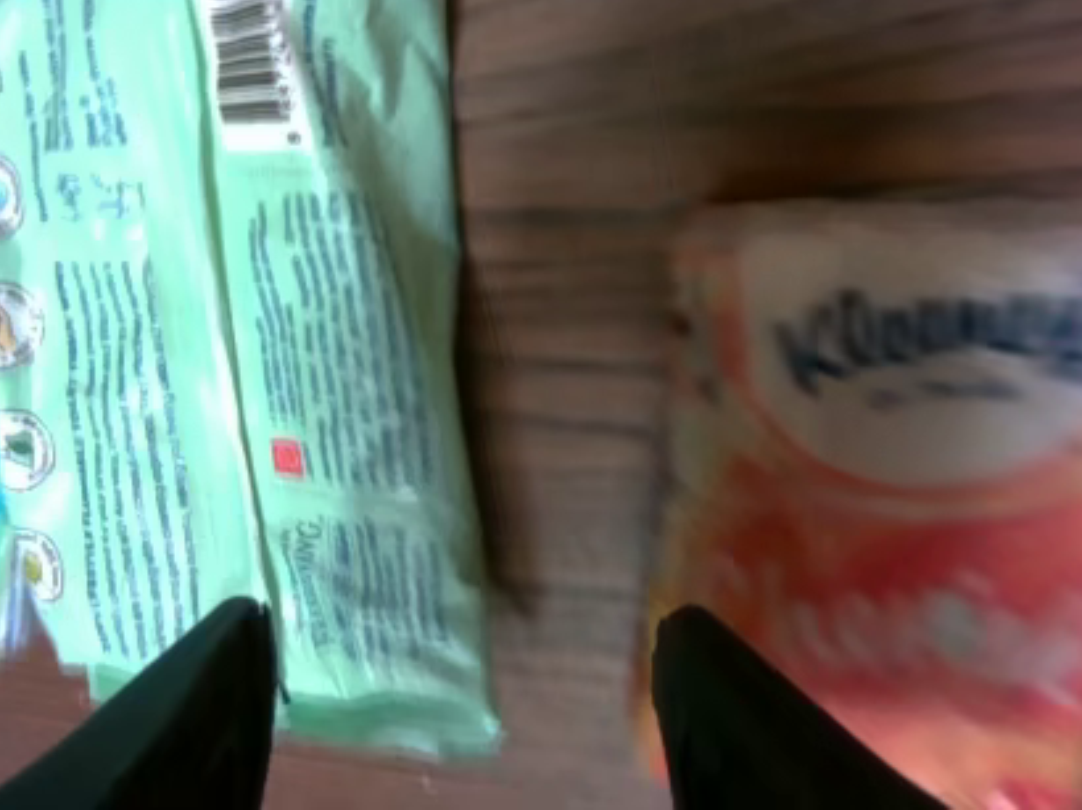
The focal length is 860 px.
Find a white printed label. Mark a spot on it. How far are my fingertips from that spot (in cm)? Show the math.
Where the fingertips would meet: at (471, 645), depth ≈ 9.5 cm
White printed label: at (951, 346), depth ≈ 8.3 cm
Forward = object depth - fingertip depth = 8.3 - 9.5 = -1.2 cm
Right of the fingertips ≈ 4.7 cm
Down from the fingertips ≈ -3.3 cm
Total distance = √(forward² + right² + down²) = √((-1.2)² + 4.7² + (-3.3)²) = 5.9 cm
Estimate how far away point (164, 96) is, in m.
0.11
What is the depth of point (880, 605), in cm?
9.4
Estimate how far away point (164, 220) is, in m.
0.11
